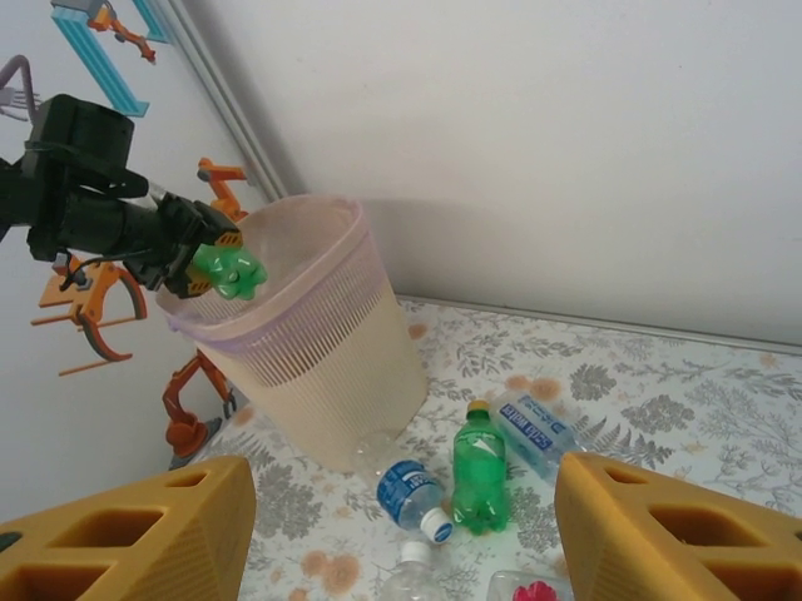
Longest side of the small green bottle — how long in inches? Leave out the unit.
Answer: 6.2
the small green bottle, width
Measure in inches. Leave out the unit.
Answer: 2.3
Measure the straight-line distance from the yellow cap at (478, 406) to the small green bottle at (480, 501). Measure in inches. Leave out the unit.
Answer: 5.3
